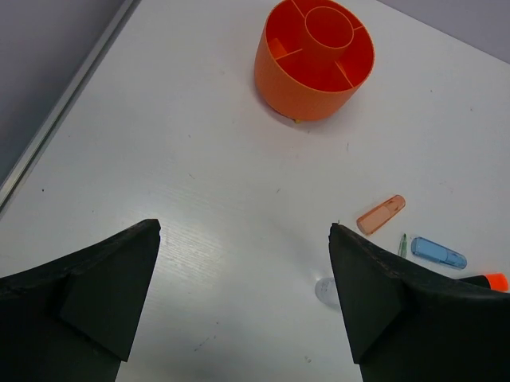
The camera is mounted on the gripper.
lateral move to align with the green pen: 212 mm to the right
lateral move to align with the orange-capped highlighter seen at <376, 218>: 173 mm to the right
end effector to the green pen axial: 138 mm
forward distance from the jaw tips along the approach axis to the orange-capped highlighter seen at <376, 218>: 167 mm
